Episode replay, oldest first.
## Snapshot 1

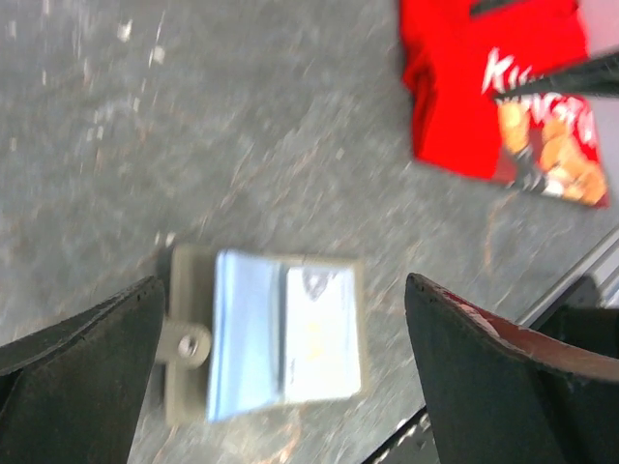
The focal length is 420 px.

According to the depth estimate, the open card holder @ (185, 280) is 0.265 m from the camera.
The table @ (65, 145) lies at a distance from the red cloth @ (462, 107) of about 0.368 m.
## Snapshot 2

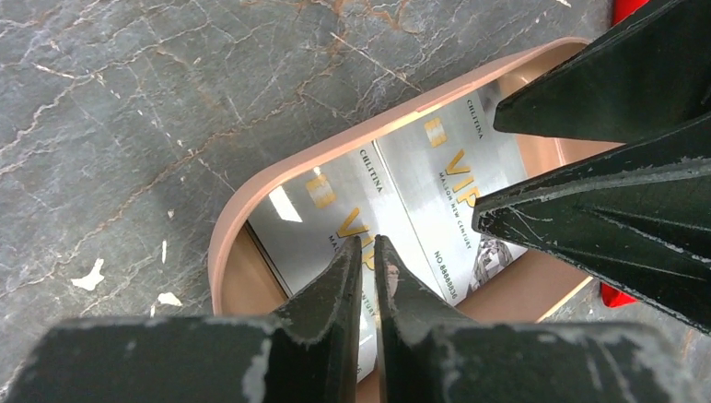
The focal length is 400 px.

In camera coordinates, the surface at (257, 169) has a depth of 0.151 m.
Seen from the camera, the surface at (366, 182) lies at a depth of 0.154 m.
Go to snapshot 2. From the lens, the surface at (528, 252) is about 0.195 m away.
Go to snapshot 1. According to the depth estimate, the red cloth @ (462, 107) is 0.436 m from the camera.
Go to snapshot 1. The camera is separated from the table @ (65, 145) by 0.241 m.
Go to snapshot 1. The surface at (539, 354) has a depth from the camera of 0.080 m.
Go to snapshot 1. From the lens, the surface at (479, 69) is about 0.477 m away.
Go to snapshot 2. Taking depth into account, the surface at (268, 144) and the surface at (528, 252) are 0.134 m apart.
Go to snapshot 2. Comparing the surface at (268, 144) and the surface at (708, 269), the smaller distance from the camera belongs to the surface at (708, 269).
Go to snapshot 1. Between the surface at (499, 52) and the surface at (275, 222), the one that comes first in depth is the surface at (275, 222).
